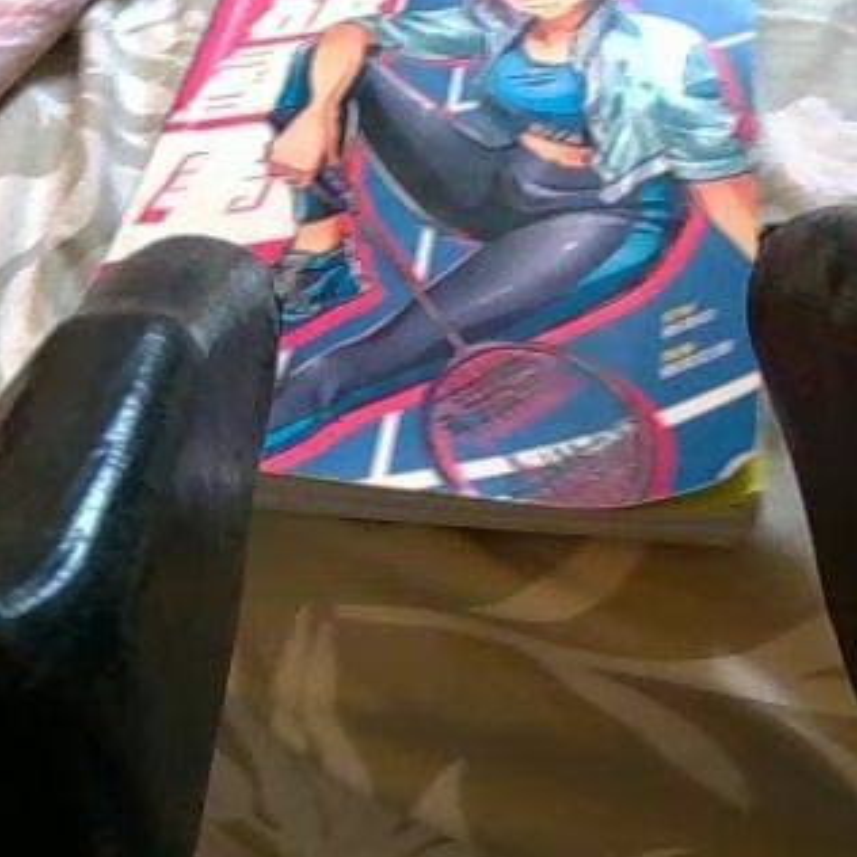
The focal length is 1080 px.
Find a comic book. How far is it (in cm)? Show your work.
Location: (467, 109)
Edge pixels: (125, 220), (754, 210)
Span in the image = √((754 - 125)² + (220 - 210)²) = 629 px
Real span ≈ 14.7 cm
Depth = focal length × real span / span in the image = 1080 × 14.7 / 629 = 25.2 cm
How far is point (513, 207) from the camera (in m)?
0.25
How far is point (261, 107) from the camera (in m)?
0.28
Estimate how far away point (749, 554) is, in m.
0.22
